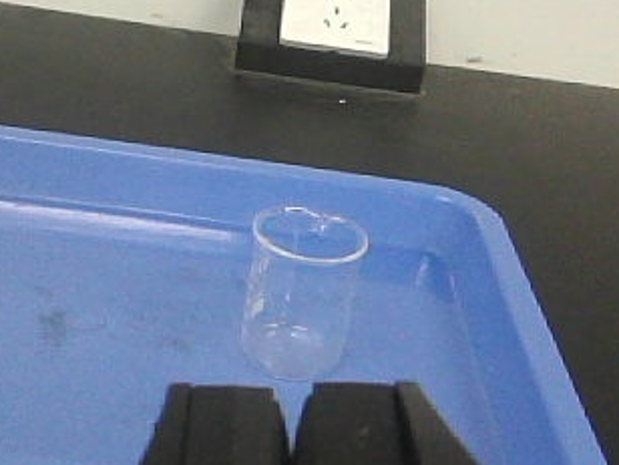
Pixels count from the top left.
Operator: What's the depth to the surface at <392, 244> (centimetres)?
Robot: about 53.9 centimetres
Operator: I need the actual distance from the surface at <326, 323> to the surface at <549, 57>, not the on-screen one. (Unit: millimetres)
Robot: about 525 millimetres
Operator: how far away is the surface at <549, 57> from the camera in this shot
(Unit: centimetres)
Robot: about 85.8 centimetres
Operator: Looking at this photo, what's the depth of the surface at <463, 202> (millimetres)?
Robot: about 527 millimetres
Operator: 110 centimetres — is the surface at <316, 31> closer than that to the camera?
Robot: yes
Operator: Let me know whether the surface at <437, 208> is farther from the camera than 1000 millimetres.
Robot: no
